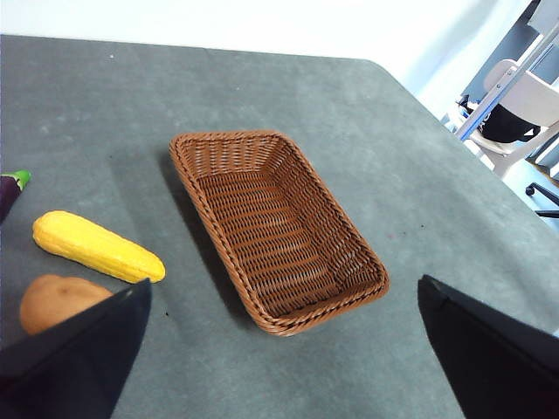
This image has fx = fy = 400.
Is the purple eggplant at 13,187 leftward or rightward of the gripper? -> Left
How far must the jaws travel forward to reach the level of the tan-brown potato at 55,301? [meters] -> 0.168 m
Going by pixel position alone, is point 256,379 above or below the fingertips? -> Below
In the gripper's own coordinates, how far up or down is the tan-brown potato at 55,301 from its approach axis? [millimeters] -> 115 mm down
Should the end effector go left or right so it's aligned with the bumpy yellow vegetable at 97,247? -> Left
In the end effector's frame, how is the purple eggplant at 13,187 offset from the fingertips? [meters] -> 0.290 m left / 0.054 m down / 0.290 m forward
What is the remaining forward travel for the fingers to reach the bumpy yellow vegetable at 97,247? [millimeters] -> 243 mm
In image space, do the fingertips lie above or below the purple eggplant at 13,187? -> Below
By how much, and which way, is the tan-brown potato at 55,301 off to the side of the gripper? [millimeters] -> 191 mm left
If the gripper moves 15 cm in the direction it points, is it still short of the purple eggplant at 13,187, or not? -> Yes
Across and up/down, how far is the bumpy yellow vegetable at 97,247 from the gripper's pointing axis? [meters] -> 0.188 m left / 0.102 m down
